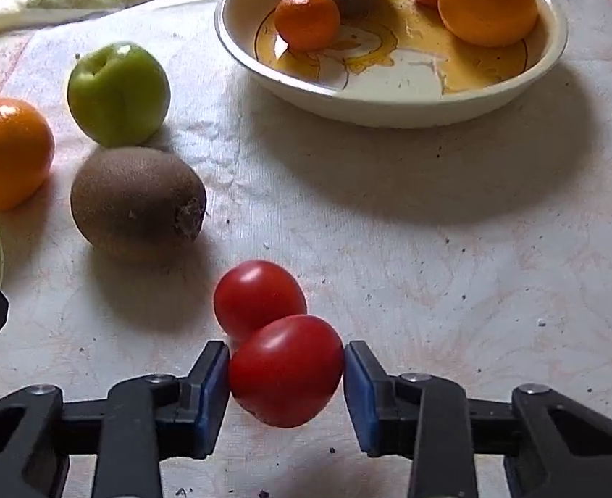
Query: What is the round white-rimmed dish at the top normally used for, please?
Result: Holding or serving food
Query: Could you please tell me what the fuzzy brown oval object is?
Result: It looks like a kiwi fruit.
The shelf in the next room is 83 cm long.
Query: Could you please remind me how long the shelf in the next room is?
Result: The shelf in the next room is 83 cm long.
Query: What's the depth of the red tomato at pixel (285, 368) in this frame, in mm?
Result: 132 millimeters
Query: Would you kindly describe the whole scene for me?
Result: A black gripper is closing around a small red tomato on a pale, patterned surface, with another red tomato right behind it. A brown kiwi, a green fruit and an orange one sit to the left. At the top is a white-rimmed bowl with orange fruits in it.
